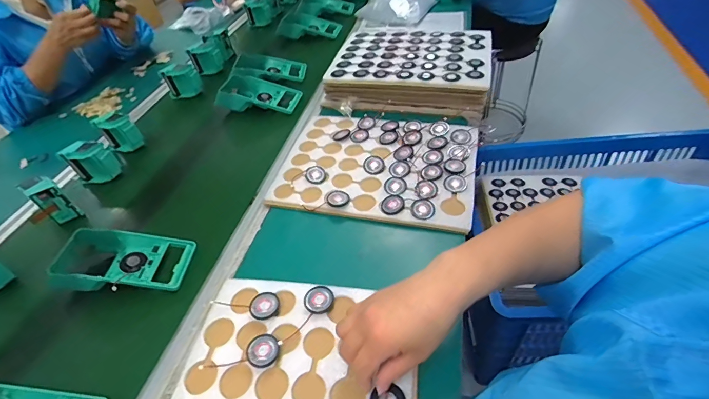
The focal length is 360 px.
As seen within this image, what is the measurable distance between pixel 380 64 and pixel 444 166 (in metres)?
0.305

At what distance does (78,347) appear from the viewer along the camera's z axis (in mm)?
466

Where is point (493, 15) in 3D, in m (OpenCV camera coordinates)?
(0.537, -0.714, 1.379)

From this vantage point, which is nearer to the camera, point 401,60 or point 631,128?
point 401,60

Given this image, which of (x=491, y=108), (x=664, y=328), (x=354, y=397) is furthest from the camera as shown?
(x=491, y=108)

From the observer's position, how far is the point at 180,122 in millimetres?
933

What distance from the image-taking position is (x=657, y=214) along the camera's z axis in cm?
27.5

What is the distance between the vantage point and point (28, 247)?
22.64 inches

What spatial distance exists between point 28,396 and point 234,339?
0.744 feet

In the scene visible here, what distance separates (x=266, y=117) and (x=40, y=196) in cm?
42.7

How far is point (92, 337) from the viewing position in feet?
1.565

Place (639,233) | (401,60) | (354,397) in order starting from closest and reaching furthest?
(639,233) < (354,397) < (401,60)

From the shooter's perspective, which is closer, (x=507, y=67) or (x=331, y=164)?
(x=331, y=164)

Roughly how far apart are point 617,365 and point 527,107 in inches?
76.37

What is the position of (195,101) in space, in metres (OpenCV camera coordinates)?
(-0.415, -0.256, 0.932)

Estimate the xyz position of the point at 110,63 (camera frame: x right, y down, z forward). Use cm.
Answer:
(-77.1, -43.0, 112.4)

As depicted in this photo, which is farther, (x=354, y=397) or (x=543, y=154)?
(x=543, y=154)

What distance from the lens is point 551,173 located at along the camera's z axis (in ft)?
3.084

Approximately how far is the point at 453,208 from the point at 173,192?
1.887 ft

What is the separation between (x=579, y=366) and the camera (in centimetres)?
23.5

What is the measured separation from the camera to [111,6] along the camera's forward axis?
89.2 centimetres

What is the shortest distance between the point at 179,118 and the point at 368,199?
2.101 feet

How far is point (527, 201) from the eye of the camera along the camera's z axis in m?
0.850
